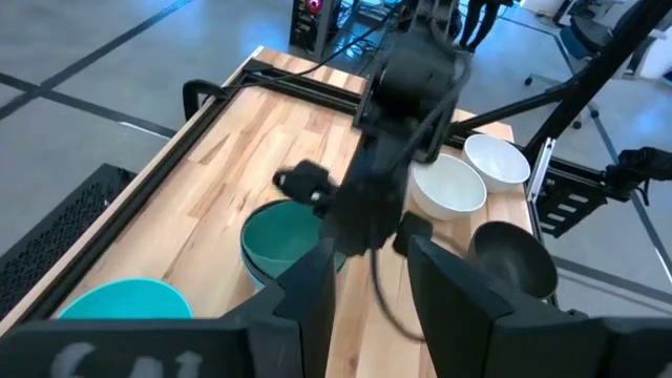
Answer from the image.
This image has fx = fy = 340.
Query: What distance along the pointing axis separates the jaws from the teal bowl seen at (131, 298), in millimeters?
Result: 252 mm
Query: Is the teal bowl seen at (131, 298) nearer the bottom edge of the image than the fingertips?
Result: yes
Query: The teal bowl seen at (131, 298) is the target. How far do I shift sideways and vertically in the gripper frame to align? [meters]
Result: 0.270 m to the left, 0.212 m down
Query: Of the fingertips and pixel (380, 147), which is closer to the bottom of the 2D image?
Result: the fingertips
